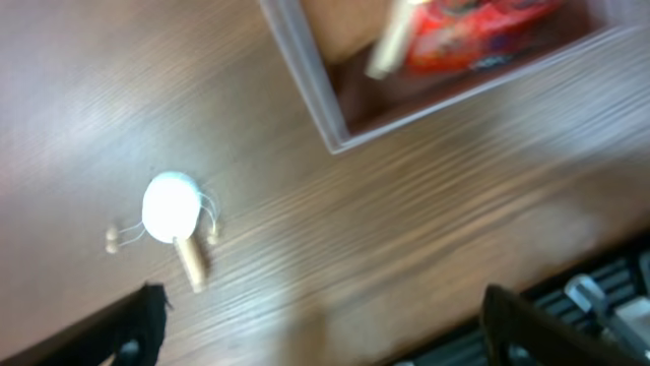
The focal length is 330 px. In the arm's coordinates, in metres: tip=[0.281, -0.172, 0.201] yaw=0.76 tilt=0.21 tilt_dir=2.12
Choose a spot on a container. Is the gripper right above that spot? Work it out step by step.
Container: pixel (362, 107)
Going straight down, the gripper lands at: (314, 163)
Gap right in the image ≈ 0.040 m
Gap up in the image ≈ 0.050 m
Image right, in the arm's axes = (cos(yaw), sin(yaw)) = (cos(0.76), sin(0.76)) = (0.725, 0.689)
Image up, in the arm's axes = (-sin(yaw), cos(yaw)) = (-0.689, 0.725)
Move = gap right × image right + gap up × image up = 0.040 × (0.725, 0.689) + 0.050 × (-0.689, 0.725) = (-0.005, 0.064) m
Goal = tip + move = (0.281, -0.172) + (-0.005, 0.064) = (0.276, -0.108) m
Distance to move = √((-0.005)² + 0.064²) = 0.064 m
Lined up (within 0.02 m)? 0.064 ≥ 0.02, so no
